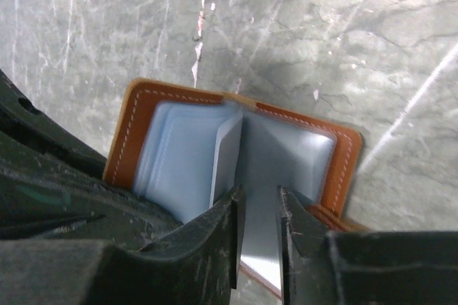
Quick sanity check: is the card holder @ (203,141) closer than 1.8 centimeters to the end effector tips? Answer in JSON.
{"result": false}

